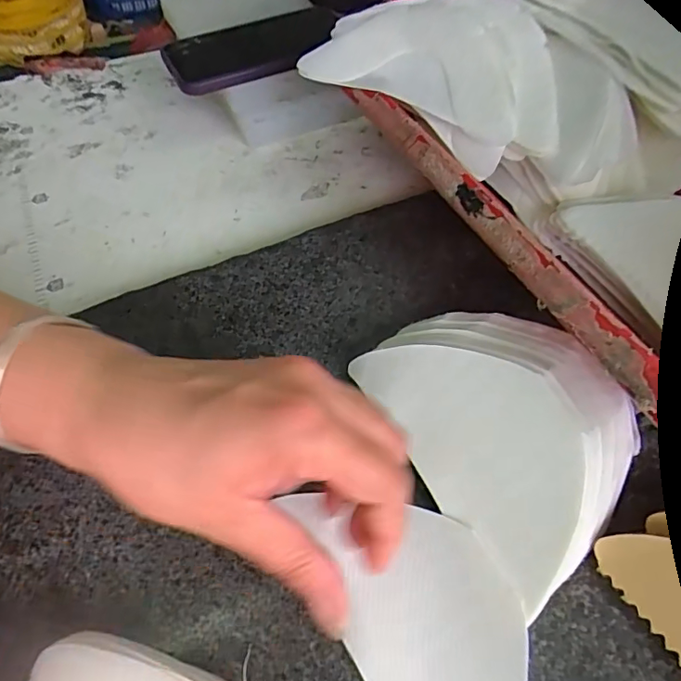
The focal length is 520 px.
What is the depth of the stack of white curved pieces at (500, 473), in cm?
26.6
